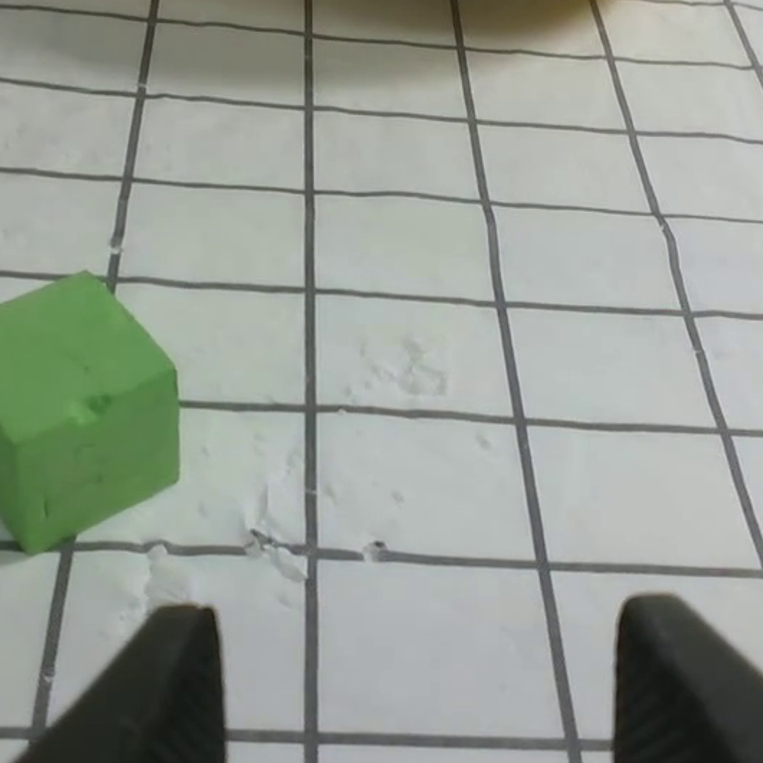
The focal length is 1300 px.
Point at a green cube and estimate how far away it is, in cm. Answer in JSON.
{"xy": [56, 409], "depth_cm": 23.4}
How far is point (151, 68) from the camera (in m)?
0.377
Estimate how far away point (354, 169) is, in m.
0.352
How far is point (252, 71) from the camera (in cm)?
38.1
